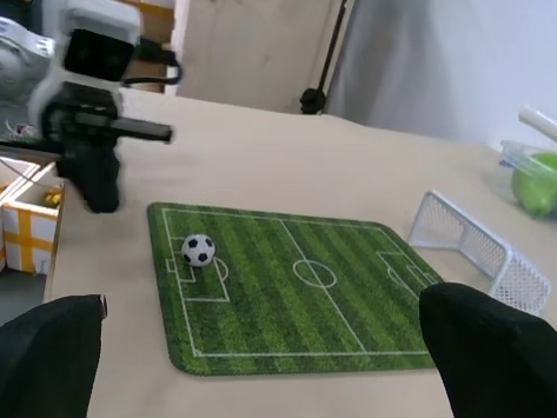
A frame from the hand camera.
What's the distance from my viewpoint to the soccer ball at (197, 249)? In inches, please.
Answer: Estimated at 12.2 in.
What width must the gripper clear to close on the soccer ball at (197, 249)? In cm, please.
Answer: Maybe 2.2 cm.
